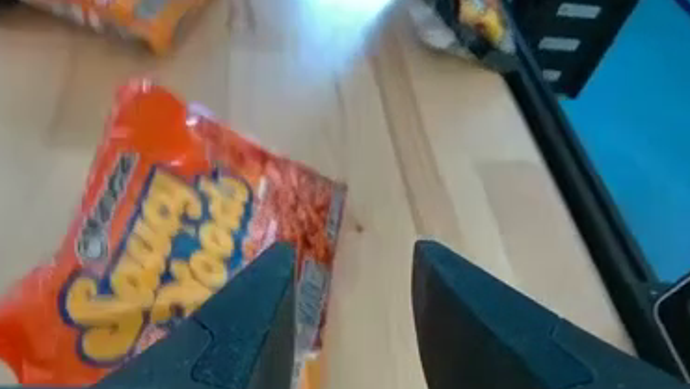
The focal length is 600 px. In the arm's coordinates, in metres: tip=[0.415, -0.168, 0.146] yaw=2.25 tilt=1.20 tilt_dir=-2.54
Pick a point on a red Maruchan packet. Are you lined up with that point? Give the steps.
Red Maruchan packet: at (198, 198)
Where the gripper would land if it went straight down: below the image
Offset right in the image ≈ -0.033 m
Offset up in the image ≈ 0.092 m
Image right, in the arm's axes = (cos(yaw), sin(yaw)) = (cos(2.25), sin(2.25)) = (-0.628, 0.778)
Image up, in the arm's axes = (-sin(yaw), cos(yaw)) = (-0.778, -0.628)
Move = offset right * image right + offset up * image up = -0.033 * (-0.628, 0.778) + 0.092 * (-0.778, -0.628) = (-0.051, -0.083) m
New position = tip + move = (0.415, -0.168) + (-0.051, -0.083) = (0.364, -0.251) m
Distance to move = sqrt((-0.051)^2 + (-0.083)^2) = 0.097 m
Lined up (within 0.02 m)? 0.097 >= 0.02, so no
